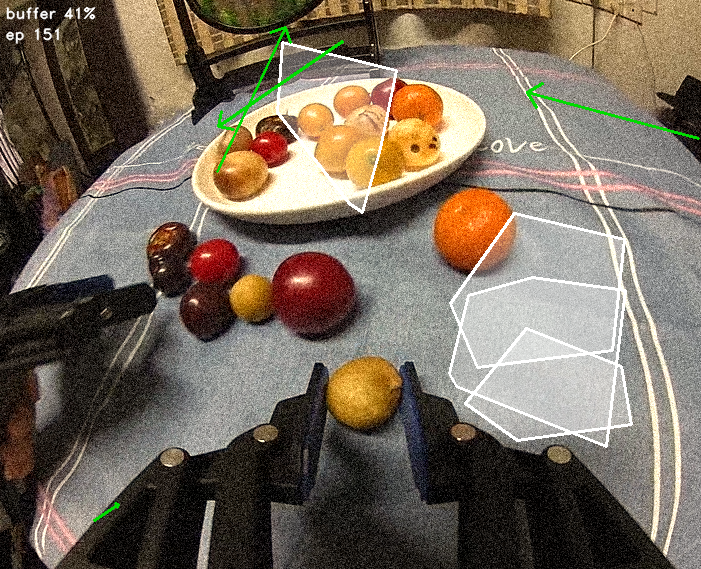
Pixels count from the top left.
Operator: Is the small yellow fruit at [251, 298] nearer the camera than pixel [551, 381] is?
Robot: no
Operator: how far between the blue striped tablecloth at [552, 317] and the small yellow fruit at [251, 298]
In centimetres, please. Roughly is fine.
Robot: 15 centimetres
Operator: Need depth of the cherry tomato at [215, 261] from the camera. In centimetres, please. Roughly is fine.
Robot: 18 centimetres
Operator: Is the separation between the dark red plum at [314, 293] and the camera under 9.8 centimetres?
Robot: no
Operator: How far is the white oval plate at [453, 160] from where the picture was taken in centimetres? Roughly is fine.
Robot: 18 centimetres
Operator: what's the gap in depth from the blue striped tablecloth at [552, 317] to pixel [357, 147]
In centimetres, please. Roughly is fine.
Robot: 5 centimetres
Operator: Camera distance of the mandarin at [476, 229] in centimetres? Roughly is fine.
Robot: 14 centimetres
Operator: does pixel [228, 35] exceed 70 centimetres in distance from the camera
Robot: yes
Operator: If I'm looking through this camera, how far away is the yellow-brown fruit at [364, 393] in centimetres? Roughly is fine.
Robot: 11 centimetres
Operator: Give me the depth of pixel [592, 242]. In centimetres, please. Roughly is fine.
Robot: 15 centimetres
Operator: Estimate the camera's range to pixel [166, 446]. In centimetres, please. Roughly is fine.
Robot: 13 centimetres
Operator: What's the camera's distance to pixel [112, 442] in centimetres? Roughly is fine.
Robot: 13 centimetres
